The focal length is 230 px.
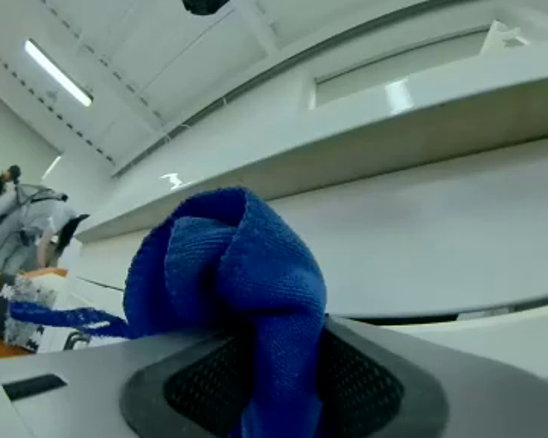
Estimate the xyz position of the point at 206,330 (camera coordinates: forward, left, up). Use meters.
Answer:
(0.085, 0.027, -0.044)

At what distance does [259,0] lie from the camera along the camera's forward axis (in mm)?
1516

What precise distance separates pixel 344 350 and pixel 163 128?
3.43 meters

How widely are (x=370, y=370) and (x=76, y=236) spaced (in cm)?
69.0

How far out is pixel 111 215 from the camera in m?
0.34

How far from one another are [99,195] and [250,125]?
3435mm

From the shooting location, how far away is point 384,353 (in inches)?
2.52

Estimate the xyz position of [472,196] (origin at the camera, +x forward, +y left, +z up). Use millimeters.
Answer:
(104, -112, 11)

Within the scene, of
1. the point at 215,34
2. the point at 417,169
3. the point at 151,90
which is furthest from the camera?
the point at 151,90

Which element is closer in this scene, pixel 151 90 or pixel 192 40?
pixel 192 40

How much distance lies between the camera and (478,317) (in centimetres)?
7.7

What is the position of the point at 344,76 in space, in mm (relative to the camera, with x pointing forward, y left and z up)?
(1599, -561, 1141)

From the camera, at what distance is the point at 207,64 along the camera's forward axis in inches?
83.05

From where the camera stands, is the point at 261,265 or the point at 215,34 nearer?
the point at 261,265

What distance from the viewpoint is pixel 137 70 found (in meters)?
2.23

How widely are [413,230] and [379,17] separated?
216.4cm

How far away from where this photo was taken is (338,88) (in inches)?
60.09

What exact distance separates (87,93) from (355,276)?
3.61 metres

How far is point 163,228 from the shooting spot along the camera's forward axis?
10.4 centimetres

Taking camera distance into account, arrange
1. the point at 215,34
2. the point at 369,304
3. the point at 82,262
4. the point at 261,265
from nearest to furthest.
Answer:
1. the point at 261,265
2. the point at 369,304
3. the point at 82,262
4. the point at 215,34

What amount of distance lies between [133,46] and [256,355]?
3133 mm

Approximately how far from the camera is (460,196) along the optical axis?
10.8cm
